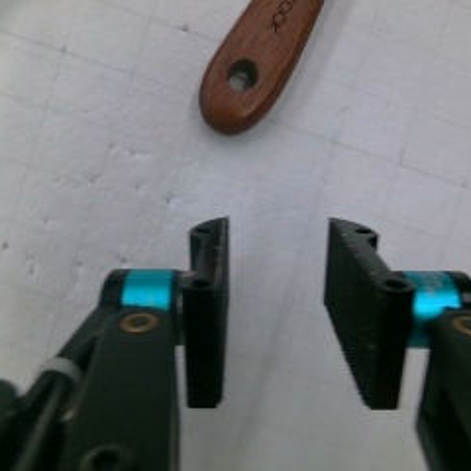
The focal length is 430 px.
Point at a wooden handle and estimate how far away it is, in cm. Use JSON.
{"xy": [254, 63], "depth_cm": 12.9}
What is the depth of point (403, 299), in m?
0.072
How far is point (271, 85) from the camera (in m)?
0.130
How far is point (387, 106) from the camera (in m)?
0.145
